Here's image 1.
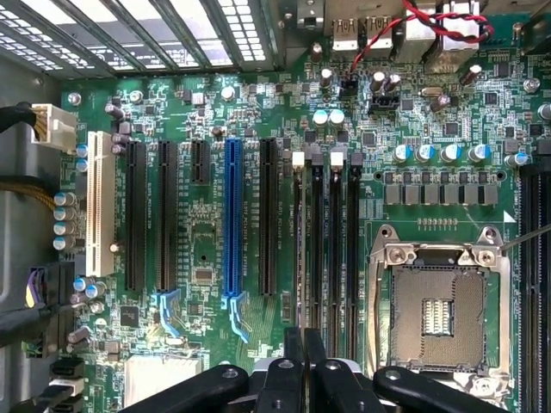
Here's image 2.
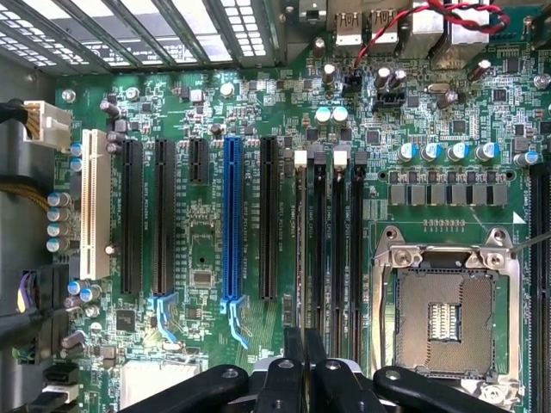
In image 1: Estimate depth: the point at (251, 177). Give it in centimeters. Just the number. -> 20.3
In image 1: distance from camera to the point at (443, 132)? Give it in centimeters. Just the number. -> 19.1
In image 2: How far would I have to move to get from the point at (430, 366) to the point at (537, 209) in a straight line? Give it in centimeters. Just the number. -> 10.1
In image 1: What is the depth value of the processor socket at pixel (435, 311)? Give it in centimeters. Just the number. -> 18.9
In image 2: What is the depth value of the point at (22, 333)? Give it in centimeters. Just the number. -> 14.9
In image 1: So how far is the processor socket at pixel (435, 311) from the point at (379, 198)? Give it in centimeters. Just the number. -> 7.1
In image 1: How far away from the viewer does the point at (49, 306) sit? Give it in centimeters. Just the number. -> 19.3
